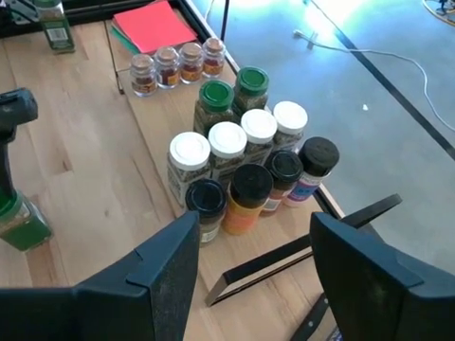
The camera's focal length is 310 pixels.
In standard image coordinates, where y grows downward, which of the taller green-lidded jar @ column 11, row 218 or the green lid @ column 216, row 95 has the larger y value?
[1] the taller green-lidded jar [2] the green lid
[1]
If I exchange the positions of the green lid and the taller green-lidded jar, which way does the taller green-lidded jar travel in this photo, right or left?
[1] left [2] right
[2]
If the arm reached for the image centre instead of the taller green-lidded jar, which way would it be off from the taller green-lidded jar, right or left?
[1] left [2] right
[2]
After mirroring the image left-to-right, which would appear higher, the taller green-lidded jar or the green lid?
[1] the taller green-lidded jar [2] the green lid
[2]
